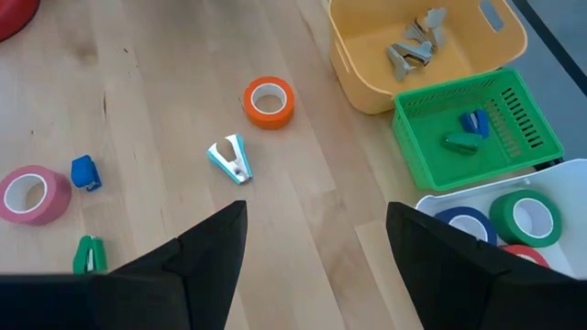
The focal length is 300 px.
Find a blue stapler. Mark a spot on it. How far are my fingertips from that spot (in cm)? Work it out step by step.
Where the fingertips would meet: pixel (320, 214), depth ≈ 10.9 cm
Blue stapler: pixel (83, 171), depth ≈ 32.8 cm
Forward = object depth - fingertip depth = 32.8 - 10.9 = 21.9 cm
Right of the fingertips ≈ -24.2 cm
Down from the fingertips ≈ -1.0 cm
Total distance = √(forward² + right² + down²) = √(21.9² + (-24.2)² + (-1.0)²) = 32.7 cm
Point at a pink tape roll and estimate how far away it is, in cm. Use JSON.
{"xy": [32, 194], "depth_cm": 32.6}
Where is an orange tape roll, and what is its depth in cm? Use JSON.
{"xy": [268, 102], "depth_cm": 37.9}
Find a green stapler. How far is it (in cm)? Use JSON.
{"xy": [88, 255], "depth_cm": 30.5}
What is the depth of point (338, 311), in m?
0.31
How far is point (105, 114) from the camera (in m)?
0.37
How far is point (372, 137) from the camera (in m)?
0.37
